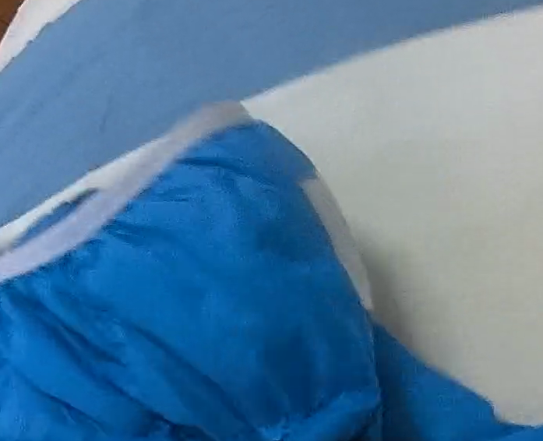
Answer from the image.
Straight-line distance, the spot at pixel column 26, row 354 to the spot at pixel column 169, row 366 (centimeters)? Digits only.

6.8

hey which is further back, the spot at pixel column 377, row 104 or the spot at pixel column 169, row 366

spot at pixel column 377, row 104

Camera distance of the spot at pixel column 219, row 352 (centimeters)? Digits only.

10.6

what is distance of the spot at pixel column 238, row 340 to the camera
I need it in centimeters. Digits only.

10.3

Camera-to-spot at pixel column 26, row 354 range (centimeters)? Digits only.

14.8

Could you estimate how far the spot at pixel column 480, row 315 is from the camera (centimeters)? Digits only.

13.2

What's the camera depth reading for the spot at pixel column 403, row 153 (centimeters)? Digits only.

17.2

